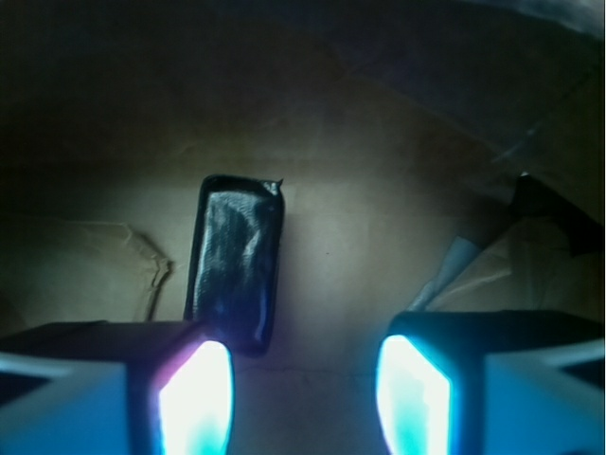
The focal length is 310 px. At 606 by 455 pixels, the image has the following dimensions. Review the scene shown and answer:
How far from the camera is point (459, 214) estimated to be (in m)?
0.125

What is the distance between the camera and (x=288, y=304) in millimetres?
117

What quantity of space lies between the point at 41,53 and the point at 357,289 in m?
0.121

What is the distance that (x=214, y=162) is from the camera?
116 millimetres

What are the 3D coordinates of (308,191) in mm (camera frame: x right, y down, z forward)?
(8, -16, 122)

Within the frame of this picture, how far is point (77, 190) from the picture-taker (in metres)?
0.114

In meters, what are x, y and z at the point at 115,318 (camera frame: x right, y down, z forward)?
(-0.063, 0.031, 0.110)

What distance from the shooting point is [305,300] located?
11.8 centimetres

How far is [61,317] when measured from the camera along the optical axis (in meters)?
0.109

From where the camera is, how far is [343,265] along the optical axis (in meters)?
0.120

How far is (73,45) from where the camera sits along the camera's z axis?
7.2 centimetres

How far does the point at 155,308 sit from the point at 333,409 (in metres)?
0.076

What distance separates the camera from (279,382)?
0.113 metres

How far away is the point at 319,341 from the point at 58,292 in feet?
0.322

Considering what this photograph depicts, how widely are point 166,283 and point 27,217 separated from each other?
59 millimetres

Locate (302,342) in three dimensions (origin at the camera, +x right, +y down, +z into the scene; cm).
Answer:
(0.5, 4.1, 11.6)

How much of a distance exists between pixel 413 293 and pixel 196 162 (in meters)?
0.097

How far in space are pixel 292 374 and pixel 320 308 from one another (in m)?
0.026
